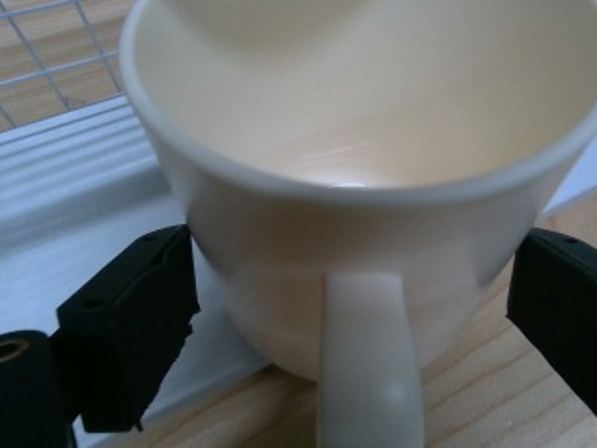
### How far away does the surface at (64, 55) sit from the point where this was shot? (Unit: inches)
9.9 inches.

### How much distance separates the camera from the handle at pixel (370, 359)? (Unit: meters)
0.050 meters or so.

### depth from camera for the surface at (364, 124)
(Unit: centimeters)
Maybe 14.2 centimeters.

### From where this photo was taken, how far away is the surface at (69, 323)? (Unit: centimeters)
Somewhere near 6.6 centimeters.

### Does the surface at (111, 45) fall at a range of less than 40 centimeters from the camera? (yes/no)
yes

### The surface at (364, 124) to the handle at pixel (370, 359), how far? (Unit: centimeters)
Approximately 10.6 centimeters.

